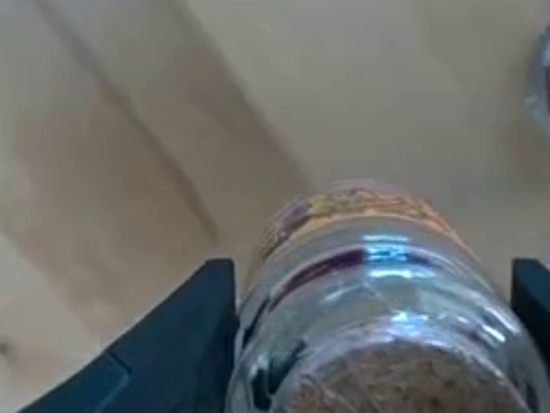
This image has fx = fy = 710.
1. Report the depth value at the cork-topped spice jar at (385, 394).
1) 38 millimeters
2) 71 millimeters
2
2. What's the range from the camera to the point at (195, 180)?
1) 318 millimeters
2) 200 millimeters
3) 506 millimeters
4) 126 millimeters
2
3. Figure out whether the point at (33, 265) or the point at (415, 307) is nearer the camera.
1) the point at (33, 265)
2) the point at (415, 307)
2
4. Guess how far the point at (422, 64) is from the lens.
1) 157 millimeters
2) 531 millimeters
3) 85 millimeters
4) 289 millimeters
1
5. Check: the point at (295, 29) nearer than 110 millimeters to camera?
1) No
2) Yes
1
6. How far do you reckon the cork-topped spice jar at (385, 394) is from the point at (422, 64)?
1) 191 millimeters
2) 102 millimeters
2
